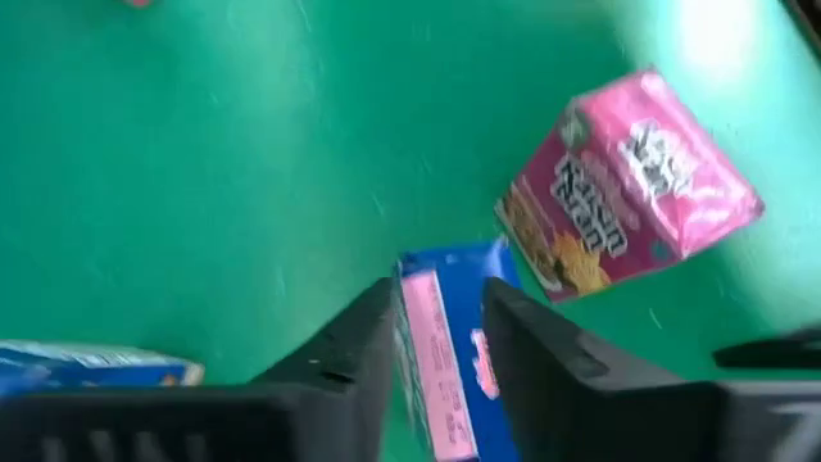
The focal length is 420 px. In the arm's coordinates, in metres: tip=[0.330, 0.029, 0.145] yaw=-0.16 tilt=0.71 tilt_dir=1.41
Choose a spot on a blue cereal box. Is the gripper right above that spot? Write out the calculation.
Blue cereal box: pixel (443, 357)
Going straight down, the gripper lands at: (441, 311)
Gap right in the image ≈ 0.000 m
Gap up in the image ≈ -0.013 m
Image right, in the arm's axes = (cos(yaw), sin(yaw)) = (cos(-0.16), sin(-0.16)) = (0.987, -0.159)
Image up, in the arm's axes = (-sin(yaw), cos(yaw)) = (0.159, 0.987)
Move = gap right * image right + gap up * image up = 0.000 * (0.987, -0.159) + (-0.013) * (0.159, 0.987) = (-0.002, -0.013) m
New position = tip + move = (0.330, 0.029) + (-0.002, -0.013) = (0.328, 0.016) m
Distance to move = sqrt((-0.002)^2 + (-0.013)^2) = 0.013 m
Lined up (within 0.02 m)? 0.013 < 0.02, so yes
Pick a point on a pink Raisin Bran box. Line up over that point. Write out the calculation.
Pink Raisin Bran box: pixel (629, 194)
Going straight down, the gripper lands at: (441, 311)
Gap right in the image ≈ 0.072 m
Gap up in the image ≈ 0.045 m
Image right, in the arm's axes = (cos(yaw), sin(yaw)) = (cos(-0.16), sin(-0.16)) = (0.987, -0.159)
Image up, in the arm's axes = (-sin(yaw), cos(yaw)) = (0.159, 0.987)
Move = gap right * image right + gap up * image up = 0.072 * (0.987, -0.159) + 0.045 * (0.159, 0.987) = (0.078, 0.033) m
New position = tip + move = (0.330, 0.029) + (0.078, 0.033) = (0.408, 0.062) m
Distance to move = sqrt(0.078^2 + 0.033^2) = 0.085 m
Lined up already (within 0.02 m)? 0.085 >= 0.02, so no
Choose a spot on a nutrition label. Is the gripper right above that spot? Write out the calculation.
Nutrition label: pixel (452, 434)
Going straight down, the gripper lands at: (441, 311)
Gap right in the image ≈ 0.001 m
Gap up in the image ≈ -0.034 m
Image right, in the arm's axes = (cos(yaw), sin(yaw)) = (cos(-0.16), sin(-0.16)) = (0.987, -0.159)
Image up, in the arm's axes = (-sin(yaw), cos(yaw)) = (0.159, 0.987)
Move = gap right * image right + gap up * image up = 0.001 * (0.987, -0.159) + (-0.034) * (0.159, 0.987) = (-0.004, -0.034) m
New position = tip + move = (0.330, 0.029) + (-0.004, -0.034) = (0.326, -0.005) m
Distance to move = sqrt((-0.004)^2 + (-0.034)^2) = 0.034 m
Lined up (within 0.02 m)? 0.034 >= 0.02, so no
